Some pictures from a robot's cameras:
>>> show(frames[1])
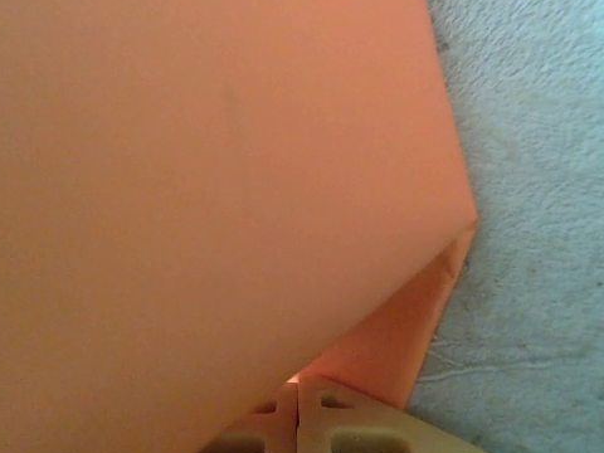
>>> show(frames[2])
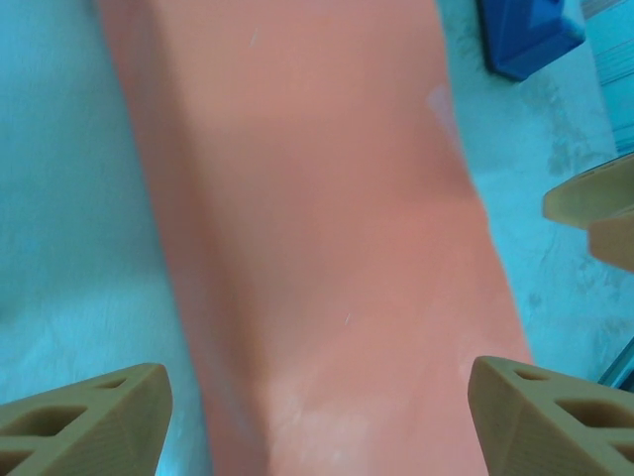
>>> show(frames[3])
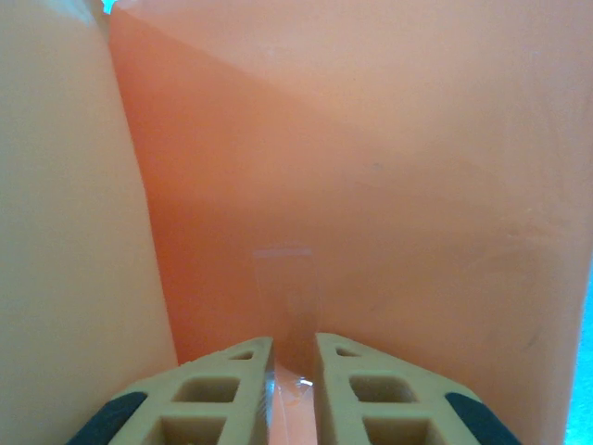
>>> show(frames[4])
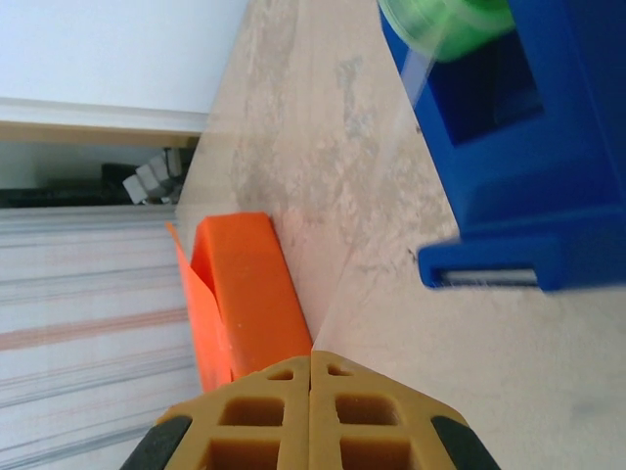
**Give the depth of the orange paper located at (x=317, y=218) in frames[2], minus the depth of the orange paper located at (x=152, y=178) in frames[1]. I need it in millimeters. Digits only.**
107

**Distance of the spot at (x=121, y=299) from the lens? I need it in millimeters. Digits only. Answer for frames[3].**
78

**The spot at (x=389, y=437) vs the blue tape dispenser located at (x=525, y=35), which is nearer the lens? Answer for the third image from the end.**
spot at (x=389, y=437)

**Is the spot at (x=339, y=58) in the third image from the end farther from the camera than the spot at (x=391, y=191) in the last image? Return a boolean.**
false

